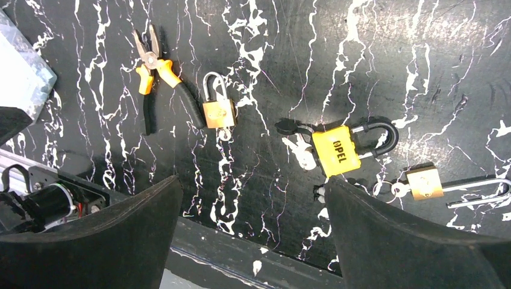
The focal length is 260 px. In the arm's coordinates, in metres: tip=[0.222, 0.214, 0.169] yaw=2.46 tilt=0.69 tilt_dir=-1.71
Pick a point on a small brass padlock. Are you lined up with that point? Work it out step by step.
Small brass padlock: pixel (217, 112)
Going straight down, the gripper lands at: (300, 126)
Gap right in the image ≈ -0.097 m
Gap up in the image ≈ 0.010 m
Image right, in the arm's axes = (cos(yaw), sin(yaw)) = (cos(2.46), sin(2.46)) = (-0.777, 0.630)
Image up, in the arm's axes = (-sin(yaw), cos(yaw)) = (-0.630, -0.777)
Move = gap right × image right + gap up × image up = -0.097 × (-0.777, 0.630) + 0.010 × (-0.630, -0.777) = (0.069, -0.069) m
Goal = tip + move = (0.222, 0.214) + (0.069, -0.069) = (0.291, 0.145) m
Distance to move = √(0.069² + (-0.069)²) = 0.098 m
Lined up (within 0.02 m)? 0.098 ≥ 0.02, so no
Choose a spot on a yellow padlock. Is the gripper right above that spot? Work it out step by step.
Yellow padlock: pixel (337, 151)
Going straight down, the gripper lands at: (300, 126)
Gap right in the image ≈ 0.042 m
Gap up in the image ≈ -0.018 m
Image right, in the arm's axes = (cos(yaw), sin(yaw)) = (cos(2.46), sin(2.46)) = (-0.777, 0.630)
Image up, in the arm's axes = (-sin(yaw), cos(yaw)) = (-0.630, -0.777)
Move = gap right × image right + gap up × image up = 0.042 × (-0.777, 0.630) + (-0.018) × (-0.630, -0.777) = (-0.021, 0.040) m
Goal = tip + move = (0.222, 0.214) + (-0.021, 0.040) = (0.201, 0.254) m
Distance to move = √((-0.021)² + 0.040²) = 0.045 m
Lined up (within 0.02 m)? 0.045 ≥ 0.02, so no
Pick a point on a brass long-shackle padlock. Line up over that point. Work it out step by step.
Brass long-shackle padlock: pixel (425, 182)
Going straight down, the gripper lands at: (300, 126)
Gap right in the image ≈ 0.125 m
Gap up in the image ≈ -0.046 m
Image right, in the arm's axes = (cos(yaw), sin(yaw)) = (cos(2.46), sin(2.46)) = (-0.777, 0.630)
Image up, in the arm's axes = (-sin(yaw), cos(yaw)) = (-0.630, -0.777)
Move = gap right × image right + gap up × image up = 0.125 × (-0.777, 0.630) + (-0.046) × (-0.630, -0.777) = (-0.068, 0.114) m
Goal = tip + move = (0.222, 0.214) + (-0.068, 0.114) = (0.154, 0.328) m
Distance to move = √((-0.068)² + 0.114²) = 0.133 m
Lined up before moving (within 0.02 m)? 0.133 ≥ 0.02, so no
